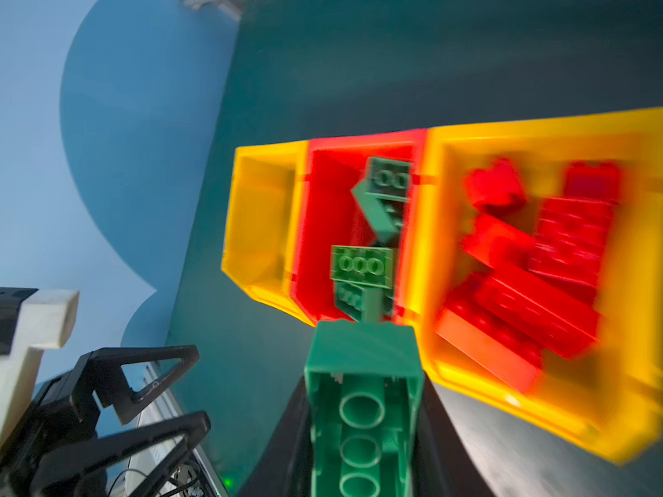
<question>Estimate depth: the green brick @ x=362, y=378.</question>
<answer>I'd say 8 cm.</answer>
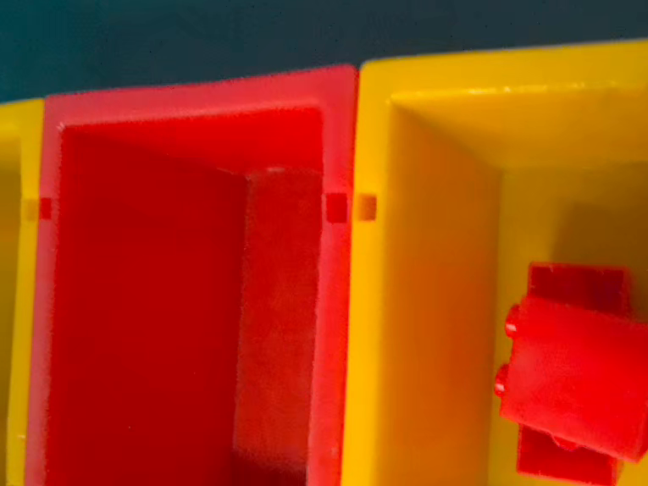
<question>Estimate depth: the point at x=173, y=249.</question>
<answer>I'd say 24 cm.</answer>
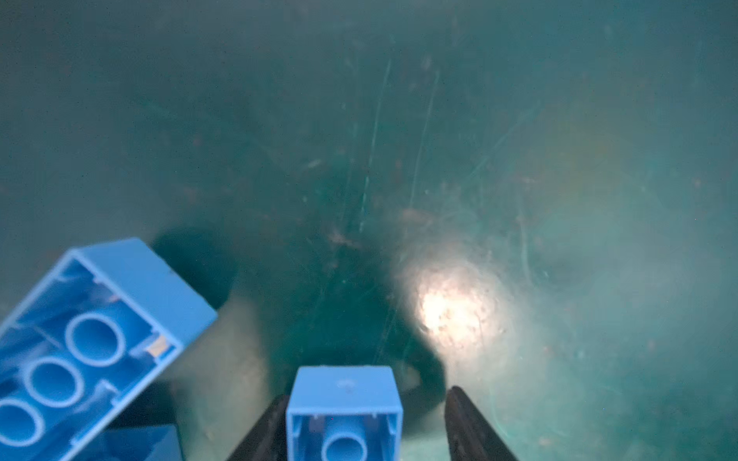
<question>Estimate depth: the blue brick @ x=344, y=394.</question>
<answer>I'd say 7 cm.</answer>
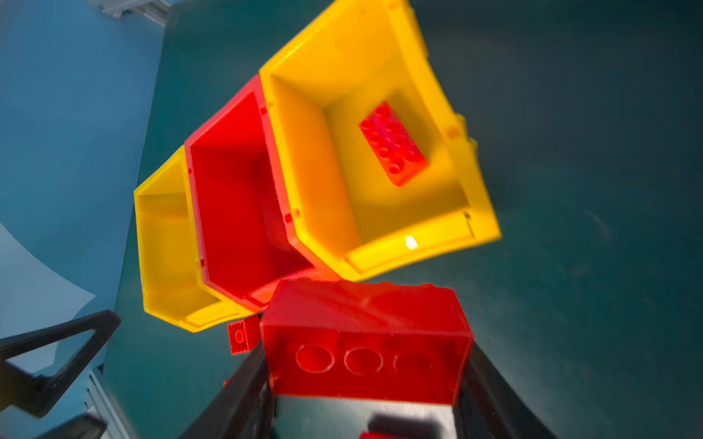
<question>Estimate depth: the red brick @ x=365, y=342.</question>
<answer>I'd say 7 cm.</answer>
